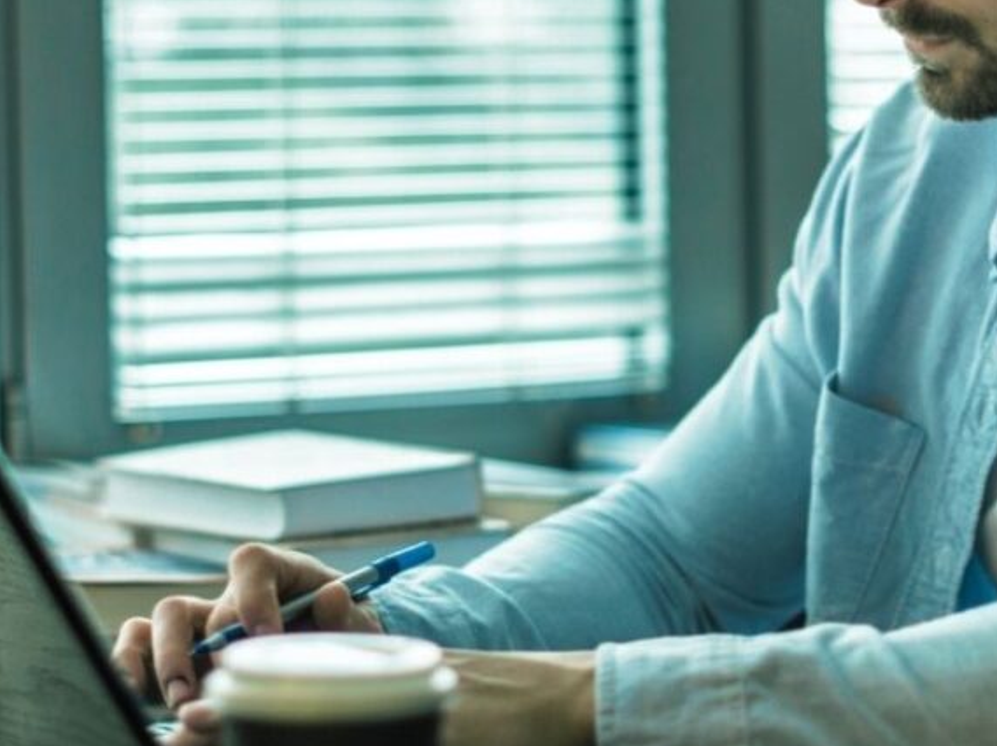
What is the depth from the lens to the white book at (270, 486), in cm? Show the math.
Opposite edges: (104, 486), (483, 486)
Real size parallel to the image plane ≈ 21.3 cm
Apparent size = 483 - 104 = 379 px
Focal length ≈ 5340 px
Distance = focal length × real size / apparent size = 5340 × 21.3 / 379 = 300.1 cm
